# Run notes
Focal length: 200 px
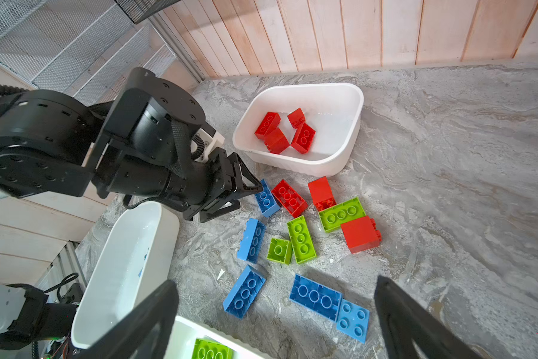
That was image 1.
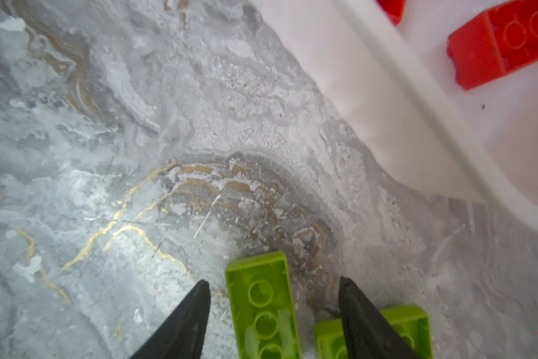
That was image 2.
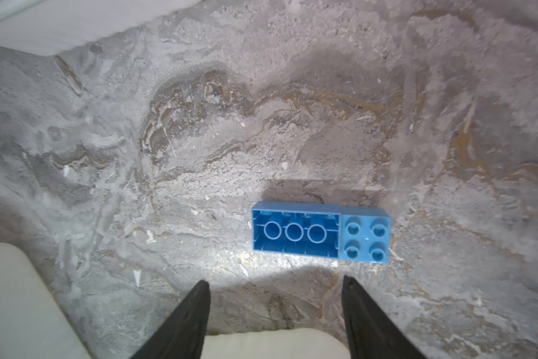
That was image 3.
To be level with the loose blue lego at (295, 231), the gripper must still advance 54 millimetres.
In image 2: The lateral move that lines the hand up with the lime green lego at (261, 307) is 5 millimetres left.
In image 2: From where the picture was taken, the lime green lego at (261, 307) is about 105 millimetres away.
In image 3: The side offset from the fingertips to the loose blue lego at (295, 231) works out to 18 millimetres right.
